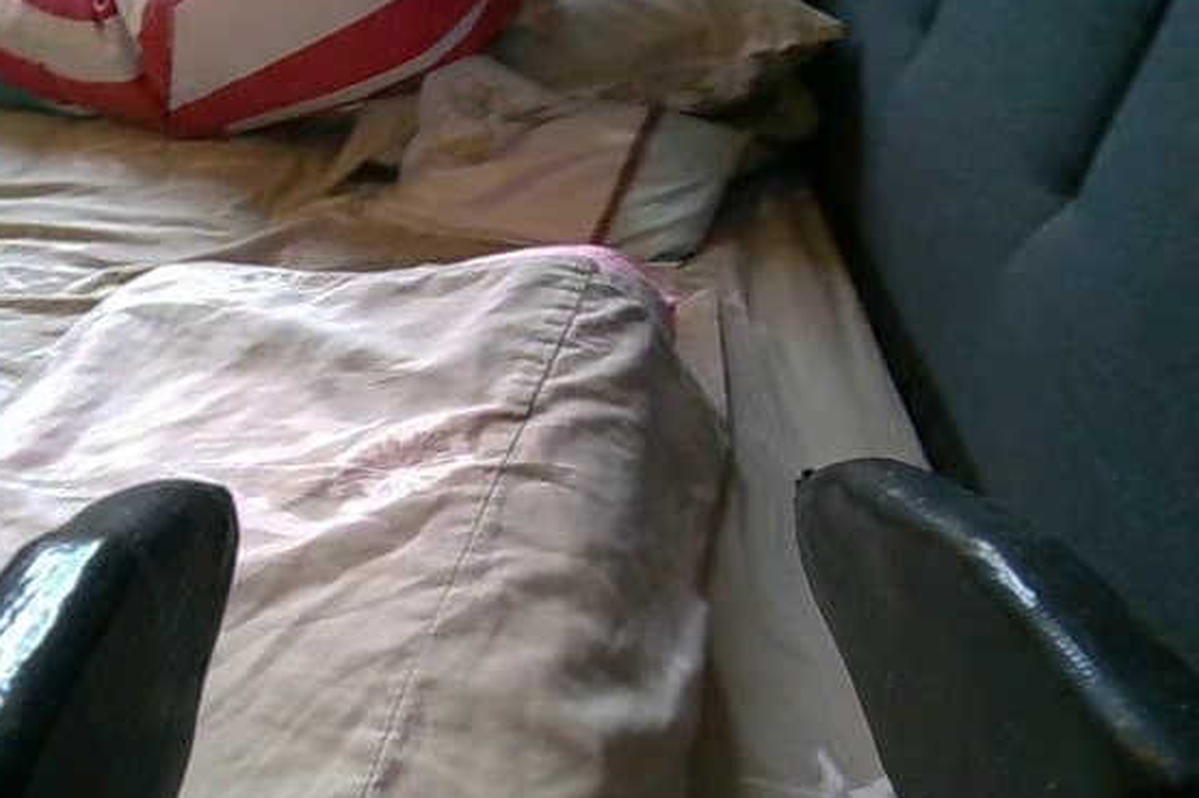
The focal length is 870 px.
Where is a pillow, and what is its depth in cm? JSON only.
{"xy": [687, 44], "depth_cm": 73.0}
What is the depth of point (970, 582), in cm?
7.2
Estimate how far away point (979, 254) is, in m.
0.488
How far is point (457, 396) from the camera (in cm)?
40.7
